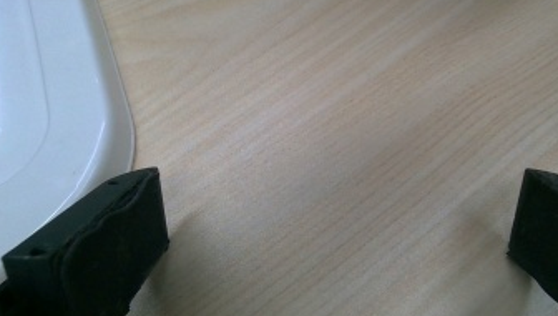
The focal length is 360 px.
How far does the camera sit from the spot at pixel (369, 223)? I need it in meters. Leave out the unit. 0.101
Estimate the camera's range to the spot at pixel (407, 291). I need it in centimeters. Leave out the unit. 9.2
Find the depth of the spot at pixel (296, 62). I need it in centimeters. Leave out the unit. 12.9
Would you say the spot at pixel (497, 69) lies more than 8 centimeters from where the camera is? yes
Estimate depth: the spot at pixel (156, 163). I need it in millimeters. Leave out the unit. 116
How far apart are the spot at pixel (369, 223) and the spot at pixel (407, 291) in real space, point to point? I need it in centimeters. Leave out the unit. 2.1
